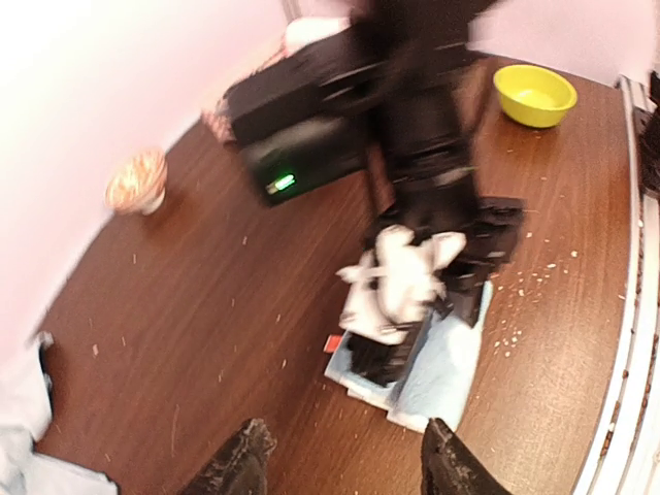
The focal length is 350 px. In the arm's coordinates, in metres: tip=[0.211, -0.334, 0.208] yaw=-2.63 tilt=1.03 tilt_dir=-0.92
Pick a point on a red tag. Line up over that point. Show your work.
Red tag: at (333, 340)
Spot straight below the gripper: (395, 451)
Error right in the picture ≈ -0.053 m
Error up in the picture ≈ 0.102 m
Picture right, in the arm's axes = (cos(yaw), sin(yaw)) = (cos(-2.63), sin(-2.63)) = (-0.872, -0.490)
Picture up, in the arm's axes = (-sin(yaw), cos(yaw)) = (0.490, -0.872)
Move = error right · picture right + error up · picture up = -0.053 · (-0.872, -0.490) + 0.102 · (0.490, -0.872) = (0.096, -0.063) m
Target = tip + move = (0.211, -0.334) + (0.096, -0.063) = (0.307, -0.397) m
Distance to move = √(0.096² + (-0.063)²) = 0.115 m
Lined up before the move (within 0.02 m)? 0.115 ≥ 0.02, so no
